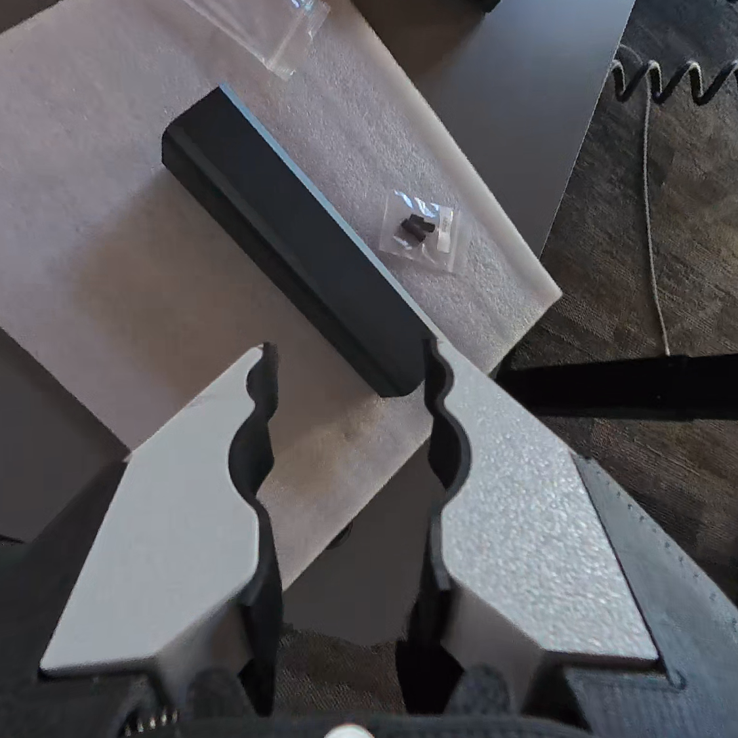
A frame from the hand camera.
> From the camera's viewpoint, is the spot at (x=666, y=181) closer in than the spot at (x=549, y=716)?
no
> Checking: how far is the spot at (x=542, y=434) from my camera right now?
10.0 centimeters
> distance from camera to the spot at (x=54, y=250)?
26.9 centimeters
> Which sits in front relative to the camera, the spot at (x=357, y=702) or the spot at (x=365, y=464)?
the spot at (x=365, y=464)
